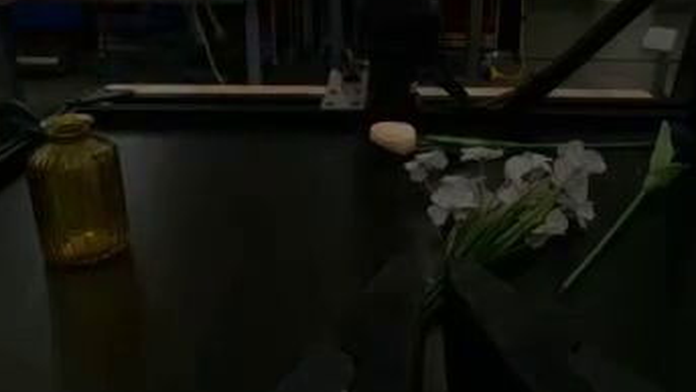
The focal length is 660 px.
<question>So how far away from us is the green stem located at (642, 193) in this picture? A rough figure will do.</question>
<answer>approximately 0.56 m</answer>
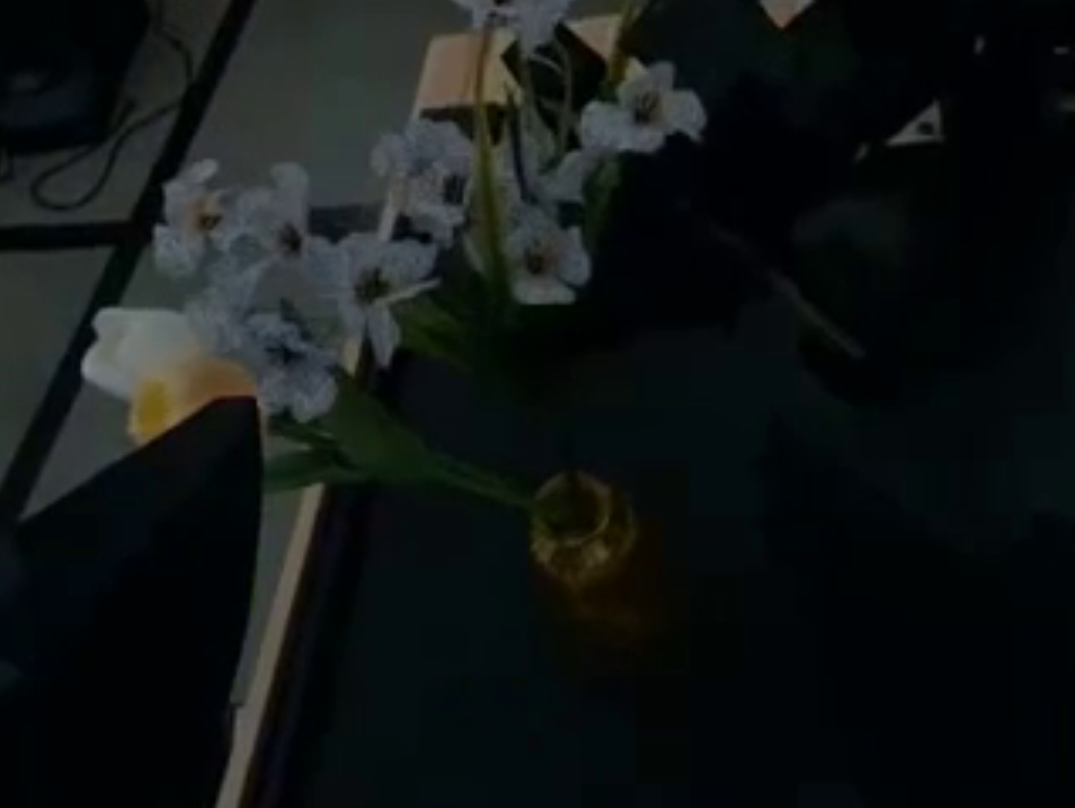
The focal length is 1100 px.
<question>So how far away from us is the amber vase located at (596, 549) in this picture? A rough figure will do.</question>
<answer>approximately 0.49 m</answer>
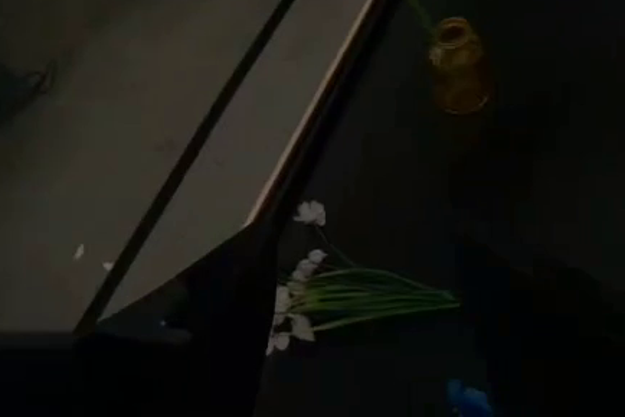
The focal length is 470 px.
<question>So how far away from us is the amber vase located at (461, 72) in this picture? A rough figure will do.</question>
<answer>approximately 0.46 m</answer>
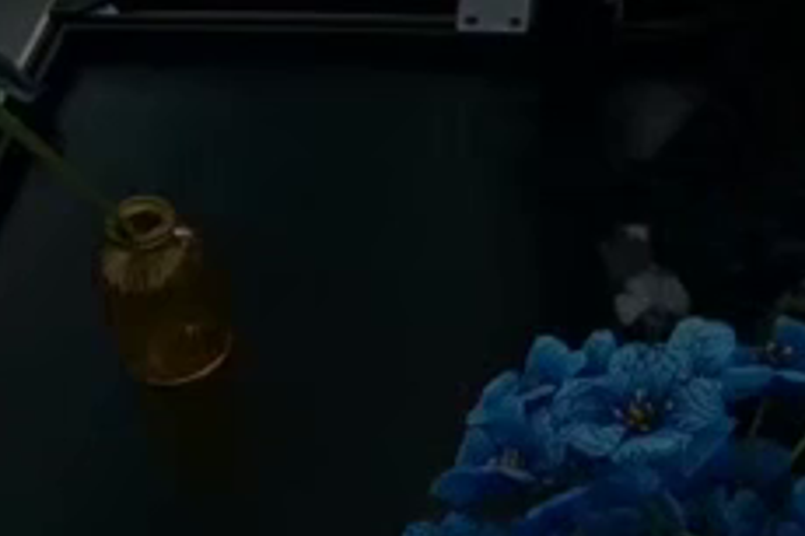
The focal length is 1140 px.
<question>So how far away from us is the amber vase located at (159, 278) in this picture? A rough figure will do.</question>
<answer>approximately 0.57 m</answer>
